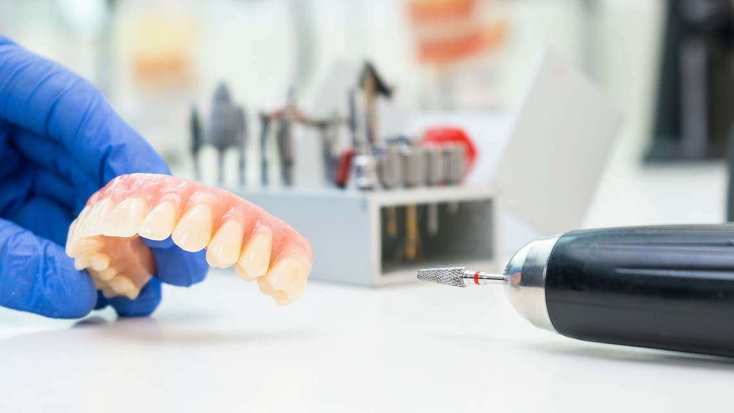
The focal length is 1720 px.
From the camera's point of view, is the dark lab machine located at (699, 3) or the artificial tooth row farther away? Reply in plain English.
Probably the dark lab machine.
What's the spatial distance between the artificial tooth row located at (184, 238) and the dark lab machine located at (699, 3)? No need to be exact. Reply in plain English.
I get 82 cm.
